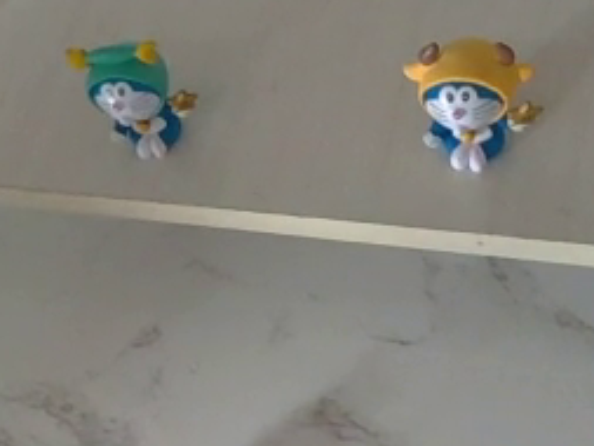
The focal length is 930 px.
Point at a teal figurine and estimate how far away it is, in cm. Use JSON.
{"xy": [137, 95], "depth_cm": 32.2}
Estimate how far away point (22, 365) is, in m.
0.40
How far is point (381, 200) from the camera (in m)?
0.31
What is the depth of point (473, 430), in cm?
33.6
